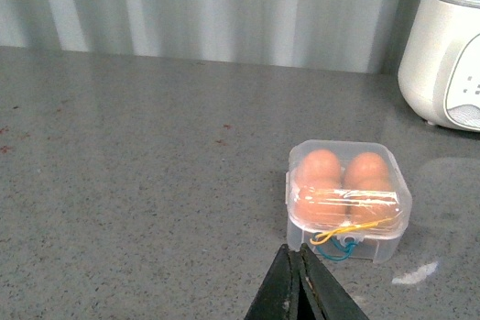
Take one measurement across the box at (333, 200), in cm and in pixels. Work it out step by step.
True size ≈ 9.8 cm
Opposite edges: (285, 197), (411, 205)
Apparent size = √((411 - 285)² + (205 - 197)²) = 126 px
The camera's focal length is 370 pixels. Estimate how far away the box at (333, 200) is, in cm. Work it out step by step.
Distance = focal length · true size / apparent size = 370 · 9.8 / 126 = 28.8 cm
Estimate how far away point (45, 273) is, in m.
0.28
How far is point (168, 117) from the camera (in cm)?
51.7
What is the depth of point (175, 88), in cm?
61.3
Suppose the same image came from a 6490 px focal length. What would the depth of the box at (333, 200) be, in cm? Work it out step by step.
Distance = focal length · true size / apparent size = 6490 · 9.8 / 126 = 504.8 cm
